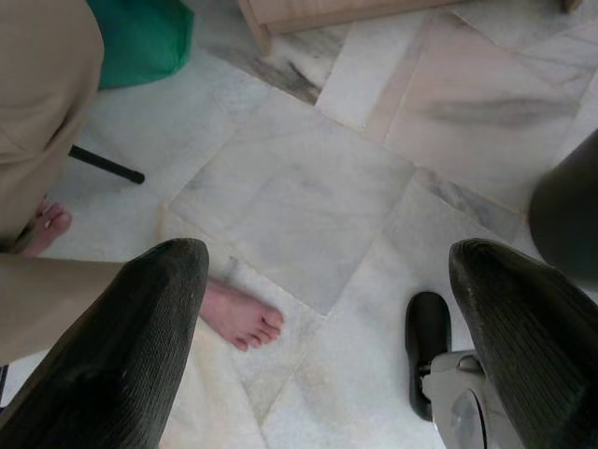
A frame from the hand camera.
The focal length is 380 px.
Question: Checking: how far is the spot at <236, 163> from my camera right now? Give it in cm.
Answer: I'd say 75.3 cm.

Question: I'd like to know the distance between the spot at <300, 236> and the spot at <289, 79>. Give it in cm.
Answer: Best guess: 32.2 cm.

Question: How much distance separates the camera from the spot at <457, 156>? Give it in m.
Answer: The depth is 0.687 m.

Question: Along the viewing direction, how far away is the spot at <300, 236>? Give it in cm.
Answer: The camera is 69.8 cm from the spot at <300, 236>.

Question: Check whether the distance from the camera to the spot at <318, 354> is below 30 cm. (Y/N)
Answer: N.

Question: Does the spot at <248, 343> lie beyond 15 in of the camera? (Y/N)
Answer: Y.

